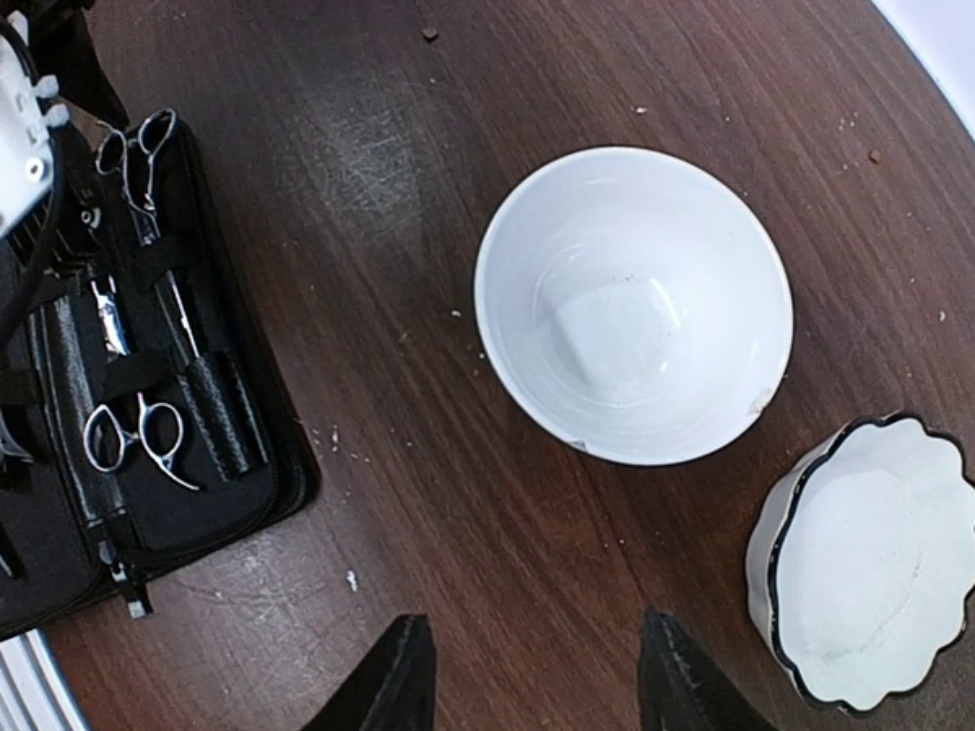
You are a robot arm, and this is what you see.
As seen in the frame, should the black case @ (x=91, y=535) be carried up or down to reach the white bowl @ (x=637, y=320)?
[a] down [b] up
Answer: [b]
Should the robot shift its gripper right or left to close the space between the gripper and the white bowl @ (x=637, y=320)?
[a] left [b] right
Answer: [b]
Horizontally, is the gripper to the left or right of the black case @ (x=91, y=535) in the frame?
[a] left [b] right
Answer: [b]
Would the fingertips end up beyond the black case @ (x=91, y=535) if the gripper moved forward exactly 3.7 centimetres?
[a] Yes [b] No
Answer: [b]
